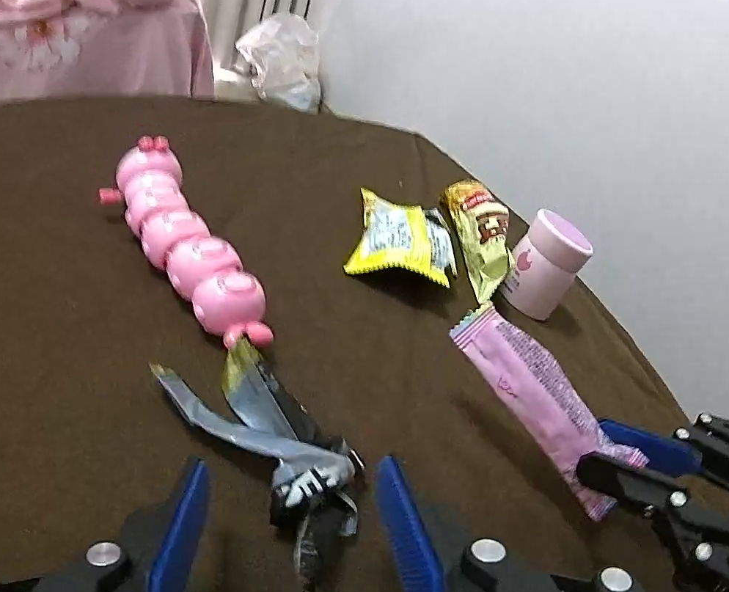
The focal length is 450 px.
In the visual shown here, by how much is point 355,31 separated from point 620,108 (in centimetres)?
121.8

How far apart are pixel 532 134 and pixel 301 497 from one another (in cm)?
101.7

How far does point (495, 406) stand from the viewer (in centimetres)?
22.6

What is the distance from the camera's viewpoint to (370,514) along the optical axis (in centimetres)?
15.3

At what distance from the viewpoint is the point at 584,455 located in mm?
170

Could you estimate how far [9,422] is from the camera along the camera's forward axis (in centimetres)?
11.7

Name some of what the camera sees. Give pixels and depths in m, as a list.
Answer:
- gold packet (483, 239): 0.312 m
- pink cup (548, 262): 0.301 m
- pink caterpillar toy (184, 249): 0.188 m
- brown table (24, 345): 0.141 m
- yellow packet (398, 244): 0.267 m

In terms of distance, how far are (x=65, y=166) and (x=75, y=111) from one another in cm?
11.8

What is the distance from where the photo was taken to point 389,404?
19.9cm

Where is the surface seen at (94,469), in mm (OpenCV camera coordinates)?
(-88, 56, 121)

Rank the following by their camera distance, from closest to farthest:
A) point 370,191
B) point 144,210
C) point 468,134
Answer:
point 144,210 → point 370,191 → point 468,134

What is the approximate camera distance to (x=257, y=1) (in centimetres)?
186.0

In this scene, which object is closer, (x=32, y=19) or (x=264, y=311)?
(x=264, y=311)

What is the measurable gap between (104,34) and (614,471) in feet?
1.872

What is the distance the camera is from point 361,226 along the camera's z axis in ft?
1.040

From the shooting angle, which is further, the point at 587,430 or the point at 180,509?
the point at 587,430

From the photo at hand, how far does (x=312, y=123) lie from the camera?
46.0cm

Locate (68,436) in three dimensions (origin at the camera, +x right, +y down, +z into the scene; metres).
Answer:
(-0.101, 0.046, 0.124)
